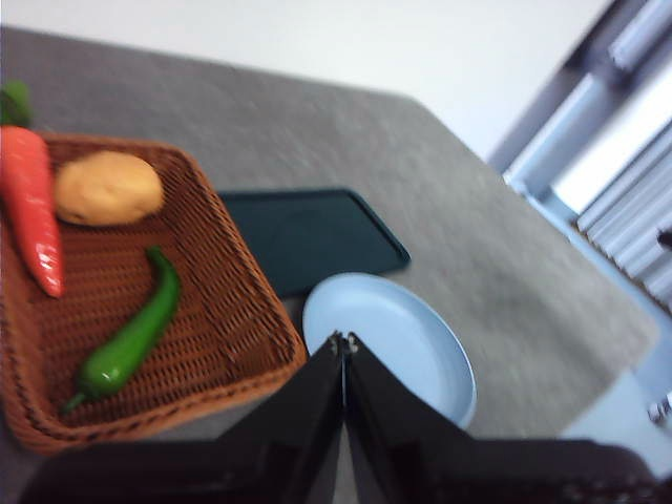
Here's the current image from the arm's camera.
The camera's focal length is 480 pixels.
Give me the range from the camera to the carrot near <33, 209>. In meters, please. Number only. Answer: 0.371
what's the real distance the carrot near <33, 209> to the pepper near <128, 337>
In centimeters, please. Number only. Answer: 13.1
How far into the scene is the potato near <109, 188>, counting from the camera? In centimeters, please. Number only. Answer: 40.9
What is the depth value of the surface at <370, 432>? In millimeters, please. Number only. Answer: 87
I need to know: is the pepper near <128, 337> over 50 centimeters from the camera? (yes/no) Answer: no
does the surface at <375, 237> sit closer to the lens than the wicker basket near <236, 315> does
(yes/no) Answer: no
